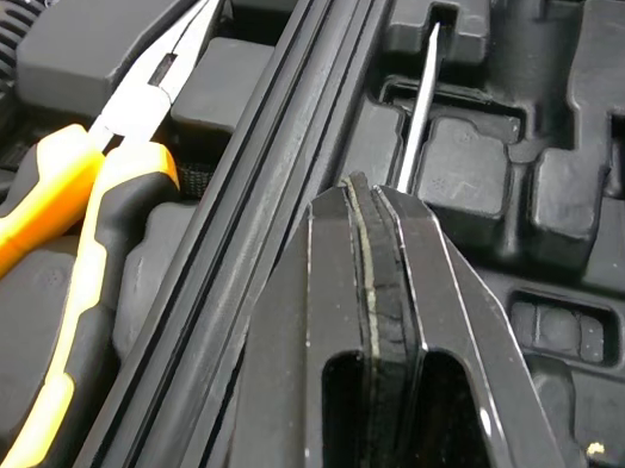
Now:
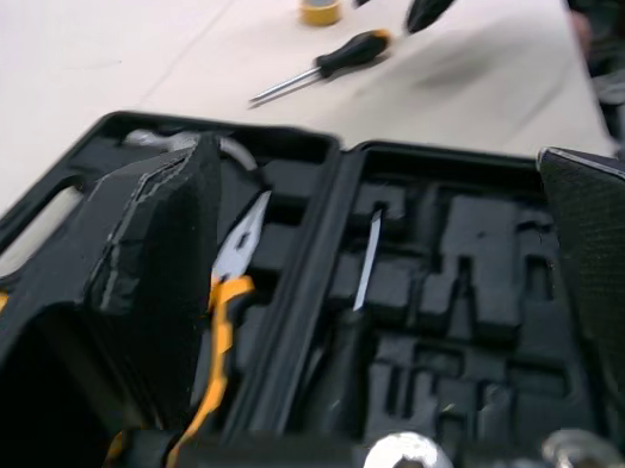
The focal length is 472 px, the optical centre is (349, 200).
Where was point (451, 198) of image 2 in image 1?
[581, 3]
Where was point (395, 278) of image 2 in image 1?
[473, 155]
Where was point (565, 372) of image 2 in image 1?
out of view
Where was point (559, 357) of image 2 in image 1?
out of view
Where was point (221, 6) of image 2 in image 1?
out of view
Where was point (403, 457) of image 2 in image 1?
moved
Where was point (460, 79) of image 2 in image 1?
out of view
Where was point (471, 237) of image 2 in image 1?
out of view
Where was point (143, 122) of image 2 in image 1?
out of view
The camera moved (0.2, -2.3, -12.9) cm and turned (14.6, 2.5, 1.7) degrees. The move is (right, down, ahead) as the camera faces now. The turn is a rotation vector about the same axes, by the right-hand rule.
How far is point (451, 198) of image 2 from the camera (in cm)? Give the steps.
In image 1: (581, 3)
Lens distortion: small
With the camera's turn undone = (581, 3) rotated by (-14.6, -2.5, -1.7) degrees = (537, 130)
Shift in x = 537 − 451 = 86 px
Pixels from centre = 537 − 349 = 188 px
Depth = (focal length × move right − pixels from centre × move ahead) / shift = (472 × 0.2 − 188 × (-12.9)) / 86 = (94.4 − (-2425.2)) / 86 = 2519.6 / 86 = 29.3 cm
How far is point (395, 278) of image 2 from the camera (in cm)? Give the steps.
In image 1: (473, 155)
Lens distortion: small
With the camera's turn undone = (473, 155) rotated by (-14.6, -2.5, -1.7) degrees = (452, 273)
Shift in x = 452 − 395 = 57 px
Pixels from centre = 452 − 349 = 103 px
Depth = (focal length × move right − pixels from centre × move ahead) / shift = (472 × 0.2 − 103 × (-12.9)) / 57 = (94.4 − (-1328.7)) / 57 = 1423.1 / 57 = 25.0 cm
